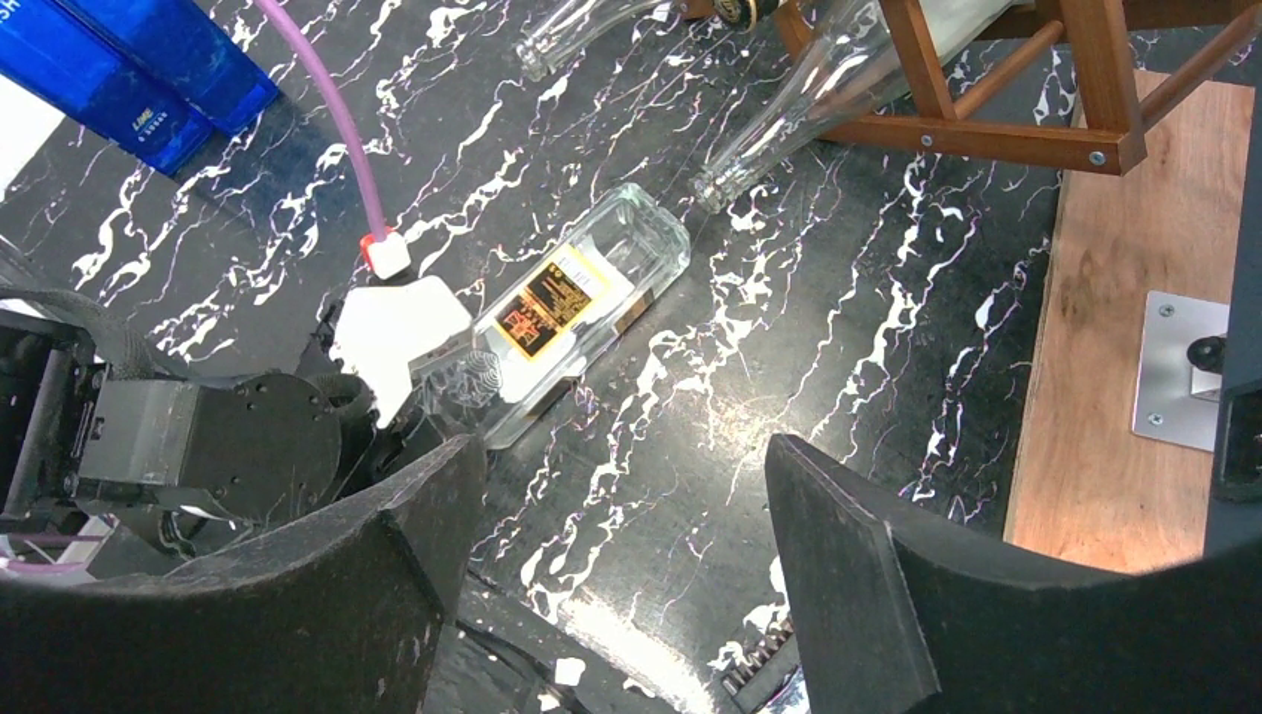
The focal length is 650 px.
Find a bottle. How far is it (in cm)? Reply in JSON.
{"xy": [58, 60], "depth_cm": 43.2}
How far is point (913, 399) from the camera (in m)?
0.443
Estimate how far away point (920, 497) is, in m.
0.428
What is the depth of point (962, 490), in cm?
42.6
